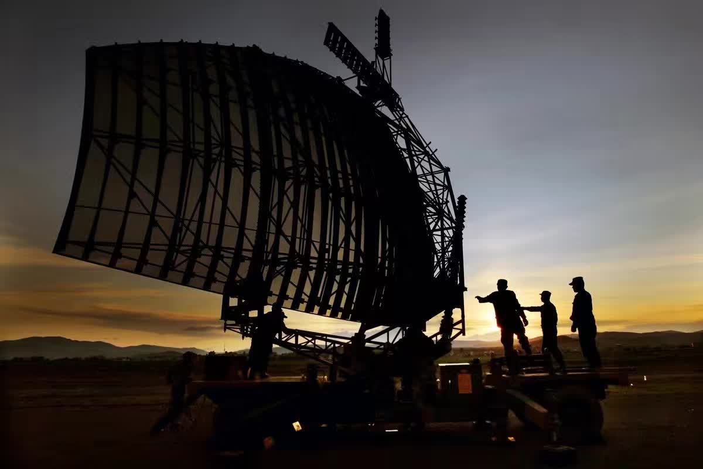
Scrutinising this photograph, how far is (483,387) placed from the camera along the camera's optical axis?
11.8m

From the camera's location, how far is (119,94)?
12430 mm

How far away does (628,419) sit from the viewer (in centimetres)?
1555

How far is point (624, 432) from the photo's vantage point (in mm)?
12922

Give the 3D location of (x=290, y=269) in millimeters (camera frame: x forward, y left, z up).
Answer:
(14711, 1736, -1005)

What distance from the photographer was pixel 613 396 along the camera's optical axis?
76.5 ft

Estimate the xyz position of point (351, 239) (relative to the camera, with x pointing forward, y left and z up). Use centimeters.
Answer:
(1734, 1, -17)

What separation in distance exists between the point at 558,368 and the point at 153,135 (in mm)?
11645

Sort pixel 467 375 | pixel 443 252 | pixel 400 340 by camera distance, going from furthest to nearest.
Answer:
pixel 443 252 > pixel 400 340 > pixel 467 375

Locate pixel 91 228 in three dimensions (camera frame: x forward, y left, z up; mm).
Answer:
(11914, 5979, 141)

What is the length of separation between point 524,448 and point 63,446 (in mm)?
10412

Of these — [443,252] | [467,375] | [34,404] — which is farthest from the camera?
[34,404]

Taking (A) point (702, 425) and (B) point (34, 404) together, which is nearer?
(A) point (702, 425)

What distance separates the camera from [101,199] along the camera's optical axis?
12070 mm

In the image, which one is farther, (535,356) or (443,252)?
(443,252)

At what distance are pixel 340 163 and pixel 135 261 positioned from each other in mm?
6642

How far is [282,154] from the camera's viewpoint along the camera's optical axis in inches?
561

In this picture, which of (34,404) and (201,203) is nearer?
(201,203)

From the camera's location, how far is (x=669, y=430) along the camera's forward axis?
13.1 m

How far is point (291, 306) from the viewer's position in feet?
51.0

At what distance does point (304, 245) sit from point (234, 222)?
7.10 feet

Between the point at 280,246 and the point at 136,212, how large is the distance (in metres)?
4.41

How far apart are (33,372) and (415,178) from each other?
5757 cm
